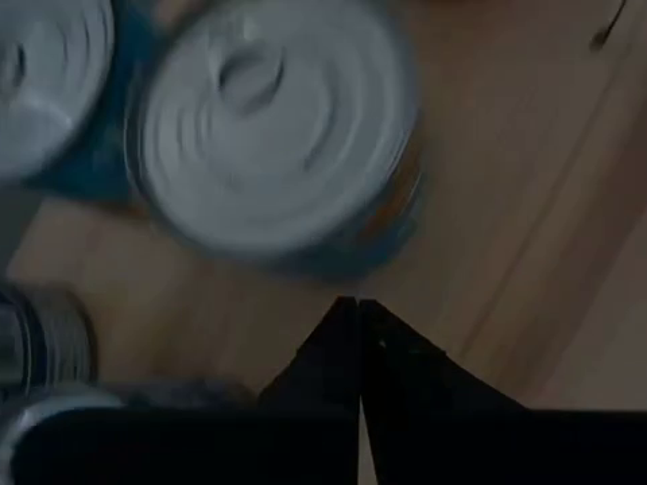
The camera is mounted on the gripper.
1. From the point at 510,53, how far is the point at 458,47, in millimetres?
36
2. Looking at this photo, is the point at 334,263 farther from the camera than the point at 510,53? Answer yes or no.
No
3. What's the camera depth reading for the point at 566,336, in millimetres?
261
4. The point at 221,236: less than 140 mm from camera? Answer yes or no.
Yes
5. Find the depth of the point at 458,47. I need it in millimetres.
316
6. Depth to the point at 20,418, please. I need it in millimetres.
121
